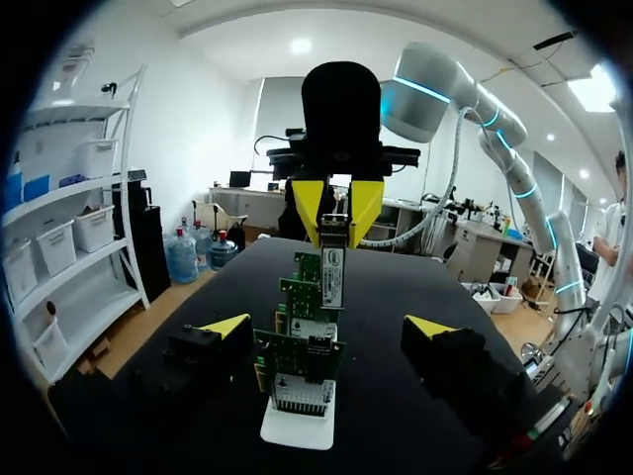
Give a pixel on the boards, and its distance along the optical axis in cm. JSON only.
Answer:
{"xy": [297, 351], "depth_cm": 13.2}

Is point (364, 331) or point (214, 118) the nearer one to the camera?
point (364, 331)

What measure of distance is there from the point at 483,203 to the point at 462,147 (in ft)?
3.137

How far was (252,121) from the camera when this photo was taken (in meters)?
2.803

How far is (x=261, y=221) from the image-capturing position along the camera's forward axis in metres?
3.262

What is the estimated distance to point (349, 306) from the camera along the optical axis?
0.414 m

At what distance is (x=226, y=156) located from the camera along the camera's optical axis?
2707 millimetres

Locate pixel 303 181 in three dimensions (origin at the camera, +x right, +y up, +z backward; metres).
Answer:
(-0.021, 0.054, -0.181)

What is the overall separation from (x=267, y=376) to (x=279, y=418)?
95 millimetres

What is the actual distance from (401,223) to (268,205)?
202.1cm

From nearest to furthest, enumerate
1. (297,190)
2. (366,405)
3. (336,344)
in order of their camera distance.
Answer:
(336,344), (297,190), (366,405)

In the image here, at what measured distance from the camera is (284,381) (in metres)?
0.140

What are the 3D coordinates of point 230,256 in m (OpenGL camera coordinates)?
(-0.768, -0.119, -1.548)

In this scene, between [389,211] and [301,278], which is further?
[389,211]

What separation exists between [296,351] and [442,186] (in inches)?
130.28

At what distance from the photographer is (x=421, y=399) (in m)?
0.202

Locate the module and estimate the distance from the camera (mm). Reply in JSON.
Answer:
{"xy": [332, 266], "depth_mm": 129}

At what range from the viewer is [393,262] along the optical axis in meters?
0.662

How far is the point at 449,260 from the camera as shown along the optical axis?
1937mm
